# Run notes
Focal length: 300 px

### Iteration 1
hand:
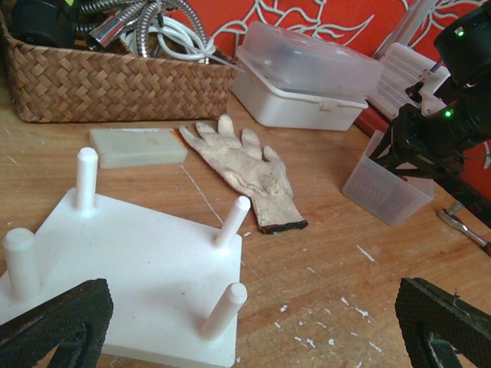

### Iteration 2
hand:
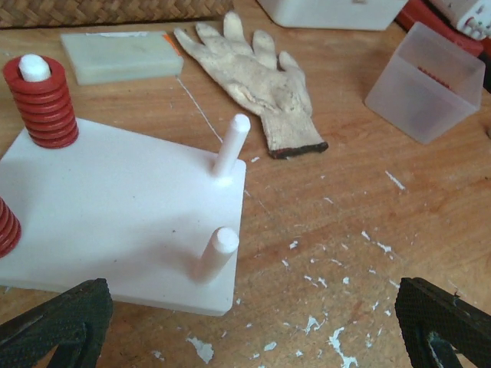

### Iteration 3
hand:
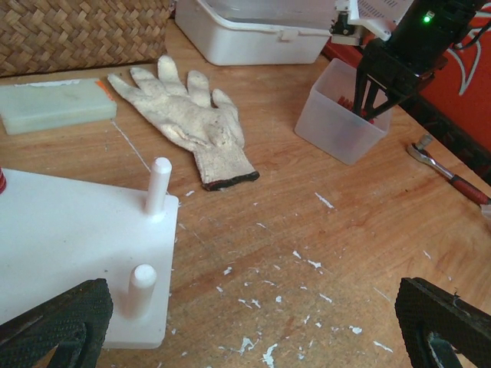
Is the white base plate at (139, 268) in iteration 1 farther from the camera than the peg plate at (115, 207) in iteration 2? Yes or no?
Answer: yes
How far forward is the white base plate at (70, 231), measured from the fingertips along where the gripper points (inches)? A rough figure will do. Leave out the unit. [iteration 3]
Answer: 4
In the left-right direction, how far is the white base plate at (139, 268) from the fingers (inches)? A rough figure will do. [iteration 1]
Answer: left by 3
